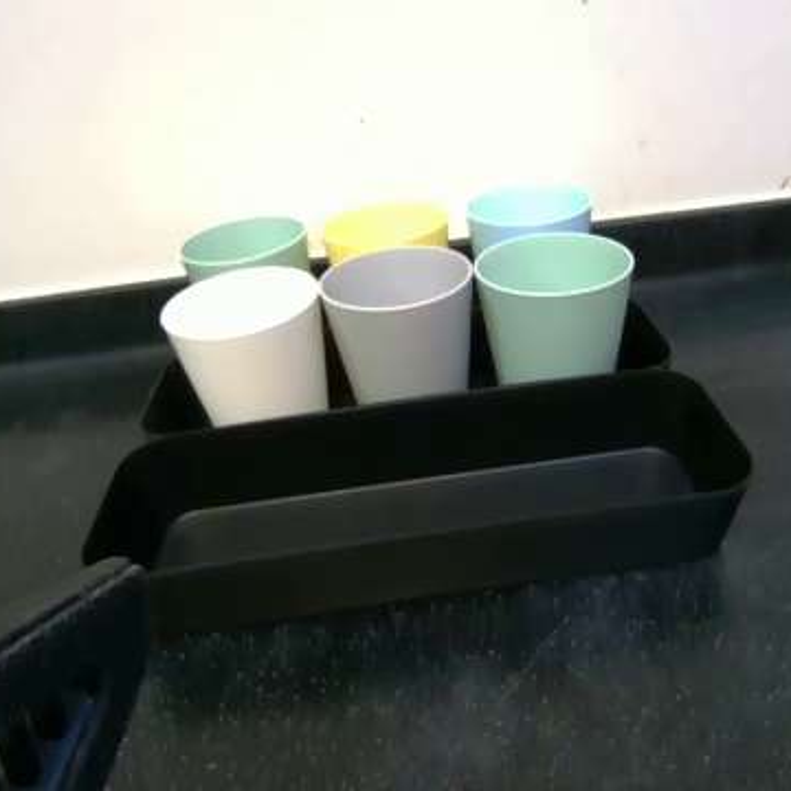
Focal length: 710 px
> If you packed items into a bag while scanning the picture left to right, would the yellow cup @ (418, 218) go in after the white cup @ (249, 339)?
yes
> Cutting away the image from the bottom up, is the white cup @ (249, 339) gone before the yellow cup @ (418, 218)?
yes
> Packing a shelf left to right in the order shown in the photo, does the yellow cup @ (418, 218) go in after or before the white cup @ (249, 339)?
after
